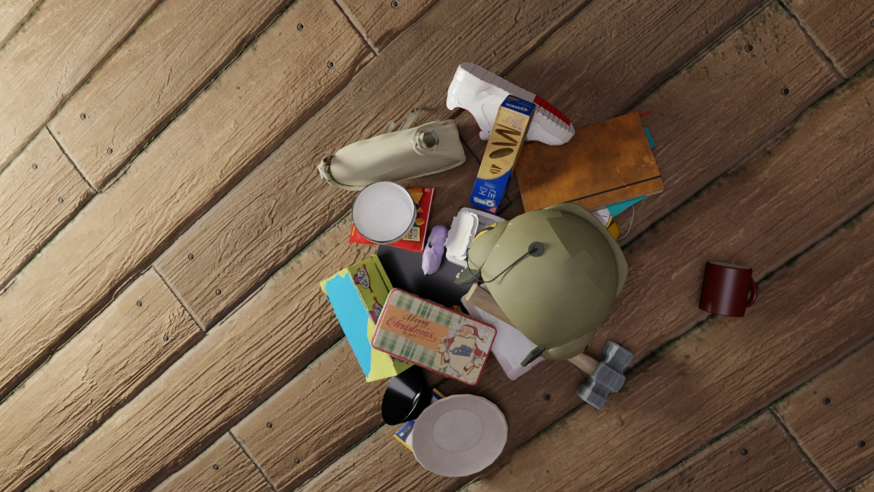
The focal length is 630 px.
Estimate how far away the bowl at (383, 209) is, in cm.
113.6
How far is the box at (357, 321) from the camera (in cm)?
118.8
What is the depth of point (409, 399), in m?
1.189
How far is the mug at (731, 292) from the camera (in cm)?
108.6
